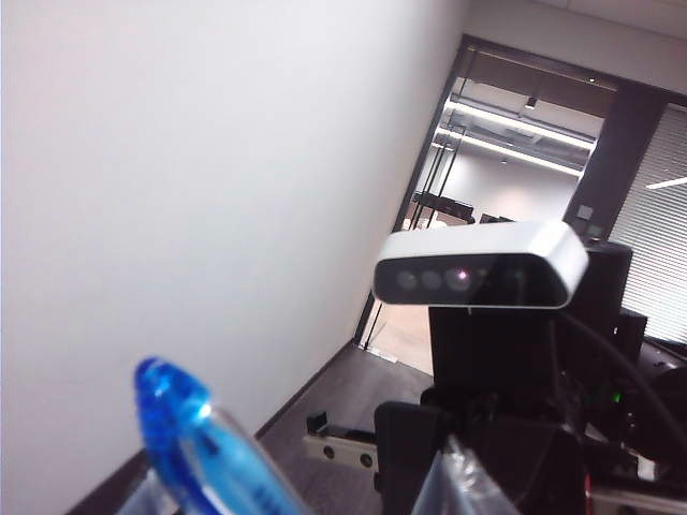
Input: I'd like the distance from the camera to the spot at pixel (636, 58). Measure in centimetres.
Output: Maybe 263.5 centimetres.
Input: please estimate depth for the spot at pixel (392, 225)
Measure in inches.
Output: Somewhere near 109.4 inches.
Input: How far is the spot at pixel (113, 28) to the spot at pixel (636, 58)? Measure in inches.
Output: Around 110.4 inches.
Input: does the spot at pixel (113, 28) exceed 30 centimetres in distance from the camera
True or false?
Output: True
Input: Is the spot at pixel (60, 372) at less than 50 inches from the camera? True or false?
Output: True
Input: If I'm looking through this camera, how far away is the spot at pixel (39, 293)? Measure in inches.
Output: Around 27.9 inches.
